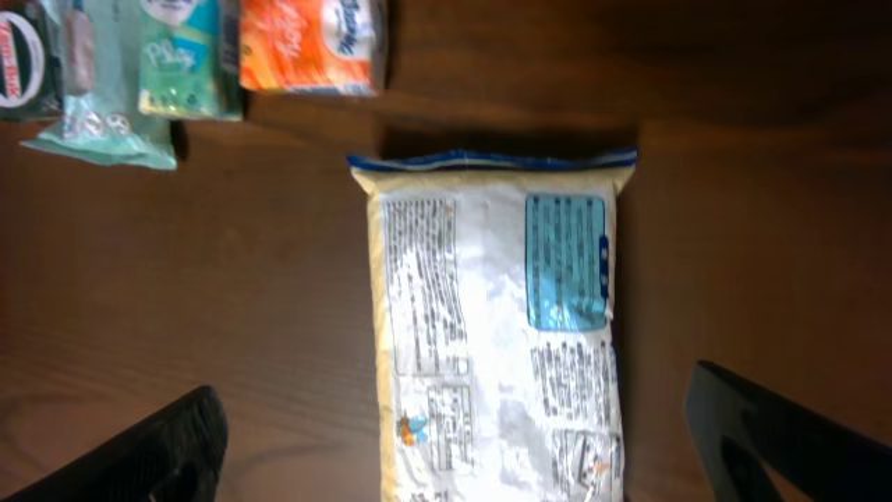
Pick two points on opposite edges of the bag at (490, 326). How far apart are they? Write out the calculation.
Actual size ≈ 10.5 cm
Edge pixels: (375, 328), (609, 325)
Apparent size = sqrt((609 - 375)^2 + (328 - 325)^2) = 234 px
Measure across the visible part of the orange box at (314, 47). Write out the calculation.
Actual size ≈ 7.3 cm
Edge pixels: (241, 47), (385, 47)
Apparent size = 385 - 241 = 144 px
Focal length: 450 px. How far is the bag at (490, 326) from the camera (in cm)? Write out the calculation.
Depth = focal length * actual size / apparent size = 450 * 10.5 / 234 = 20.2 cm
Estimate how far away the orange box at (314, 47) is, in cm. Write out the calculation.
Depth = focal length * actual size / apparent size = 450 * 7.3 / 144 = 22.8 cm
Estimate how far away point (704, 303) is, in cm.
21.8
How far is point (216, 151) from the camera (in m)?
0.274
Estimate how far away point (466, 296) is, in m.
0.201
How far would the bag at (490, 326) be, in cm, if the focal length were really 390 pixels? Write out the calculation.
Depth = focal length * actual size / apparent size = 390 * 10.5 / 234 = 17.5 cm
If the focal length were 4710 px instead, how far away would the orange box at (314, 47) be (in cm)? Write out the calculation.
Depth = focal length * actual size / apparent size = 4710 * 7.3 / 144 = 238.8 cm
